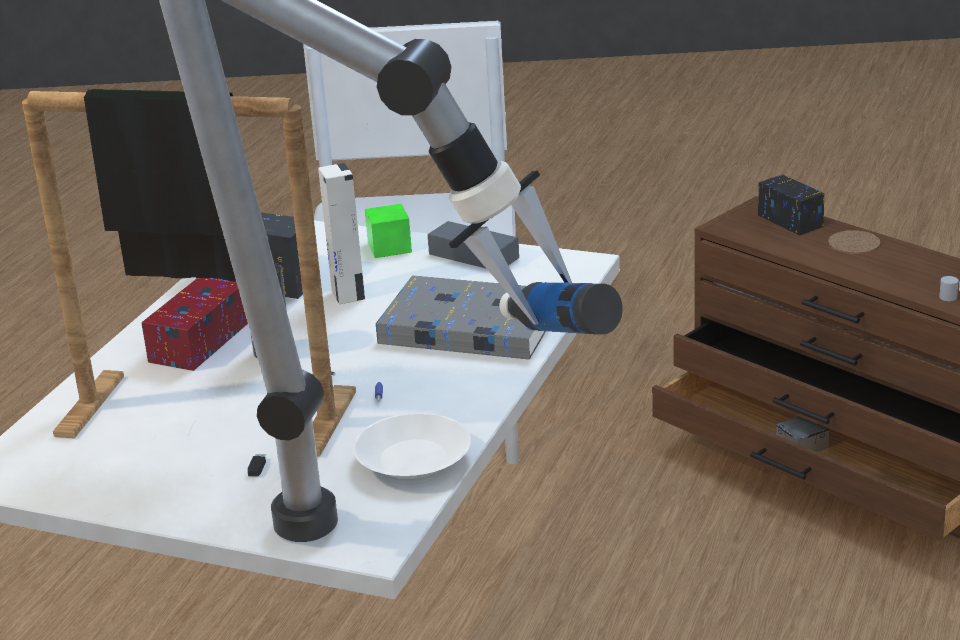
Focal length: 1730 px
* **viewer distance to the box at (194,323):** 2.4 m
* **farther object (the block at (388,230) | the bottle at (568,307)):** the block
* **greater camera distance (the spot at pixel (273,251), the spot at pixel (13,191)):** the spot at pixel (13,191)
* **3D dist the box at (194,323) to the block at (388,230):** 0.4 m
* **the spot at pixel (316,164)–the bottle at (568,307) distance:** 3.6 m
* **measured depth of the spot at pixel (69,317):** 2.2 m
